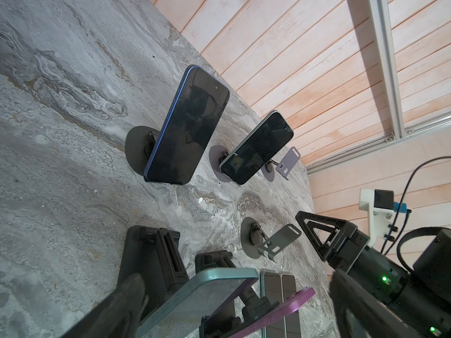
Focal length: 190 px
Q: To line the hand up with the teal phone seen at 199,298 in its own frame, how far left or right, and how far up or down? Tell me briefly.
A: Move 2.9cm to the left and 5.8cm down.
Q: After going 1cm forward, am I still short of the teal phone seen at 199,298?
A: Yep
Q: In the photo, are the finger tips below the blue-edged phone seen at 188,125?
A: Yep.
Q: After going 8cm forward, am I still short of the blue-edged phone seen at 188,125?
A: Yep
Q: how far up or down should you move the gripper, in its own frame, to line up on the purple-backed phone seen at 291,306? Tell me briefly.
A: Move the gripper 11.4cm down.
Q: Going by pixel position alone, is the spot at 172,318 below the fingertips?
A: Yep.
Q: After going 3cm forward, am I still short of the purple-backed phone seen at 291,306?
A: Yep
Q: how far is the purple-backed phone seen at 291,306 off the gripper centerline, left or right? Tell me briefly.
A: Looks like 5.6cm to the right.
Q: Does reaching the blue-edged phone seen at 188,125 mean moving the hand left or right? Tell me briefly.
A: Left, I think.
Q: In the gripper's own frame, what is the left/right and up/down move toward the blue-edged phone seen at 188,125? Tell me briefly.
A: The gripper should go 6.1cm to the left and 3.0cm up.
